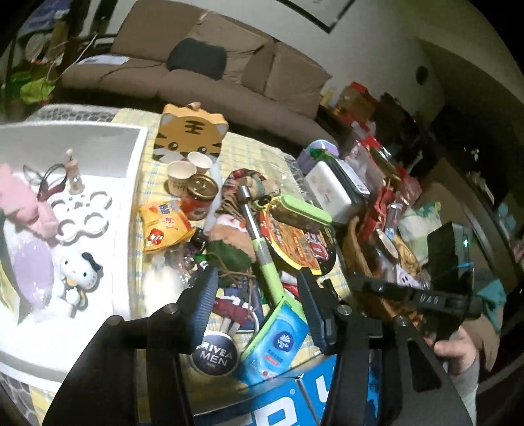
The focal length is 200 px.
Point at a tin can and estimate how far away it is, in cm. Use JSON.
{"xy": [200, 191], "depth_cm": 28.3}
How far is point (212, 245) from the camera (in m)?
0.261
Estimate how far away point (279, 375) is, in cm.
20.2
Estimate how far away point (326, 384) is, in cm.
16.5
